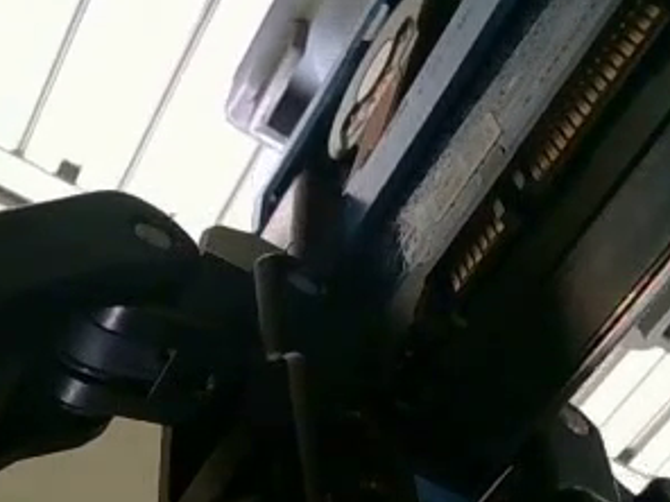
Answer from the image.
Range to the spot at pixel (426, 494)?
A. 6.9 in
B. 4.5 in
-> B
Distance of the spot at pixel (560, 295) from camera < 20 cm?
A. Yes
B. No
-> A
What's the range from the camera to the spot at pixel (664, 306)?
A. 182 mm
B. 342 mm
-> B
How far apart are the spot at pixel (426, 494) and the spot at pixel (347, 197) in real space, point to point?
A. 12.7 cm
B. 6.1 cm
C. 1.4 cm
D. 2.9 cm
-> B
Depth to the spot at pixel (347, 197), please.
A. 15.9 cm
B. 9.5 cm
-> A
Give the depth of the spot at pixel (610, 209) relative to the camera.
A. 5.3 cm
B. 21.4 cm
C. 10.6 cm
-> C
